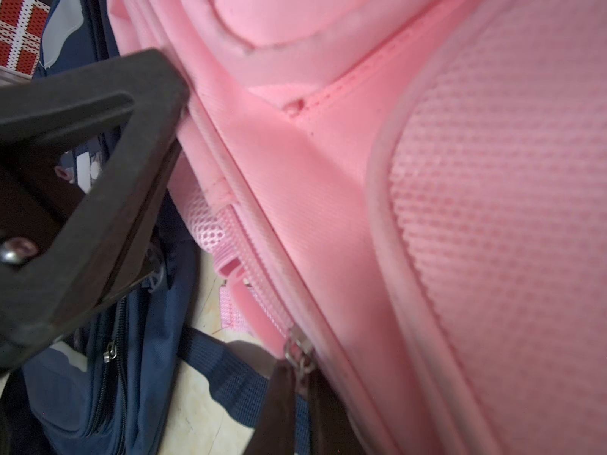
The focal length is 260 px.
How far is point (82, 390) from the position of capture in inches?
7.28

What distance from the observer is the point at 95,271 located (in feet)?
0.254

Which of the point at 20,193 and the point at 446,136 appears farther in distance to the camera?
the point at 20,193

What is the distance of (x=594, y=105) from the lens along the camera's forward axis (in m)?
0.042

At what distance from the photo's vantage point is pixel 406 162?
2.11 inches

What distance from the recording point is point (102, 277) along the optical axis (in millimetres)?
81

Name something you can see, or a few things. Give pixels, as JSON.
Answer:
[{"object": "zipper track", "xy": [251, 276]}]

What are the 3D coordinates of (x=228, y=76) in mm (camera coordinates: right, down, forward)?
(-24, -45, 80)

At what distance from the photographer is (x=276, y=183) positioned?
0.237 feet

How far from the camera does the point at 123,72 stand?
77 millimetres

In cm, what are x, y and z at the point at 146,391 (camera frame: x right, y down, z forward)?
(-10.7, 10.3, 17.0)

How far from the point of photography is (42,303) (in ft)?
0.226

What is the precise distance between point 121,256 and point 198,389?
13.3 cm

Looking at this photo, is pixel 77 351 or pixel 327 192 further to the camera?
pixel 77 351

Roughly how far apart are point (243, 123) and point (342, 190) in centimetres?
3.6

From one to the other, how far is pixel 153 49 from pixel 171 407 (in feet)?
0.733
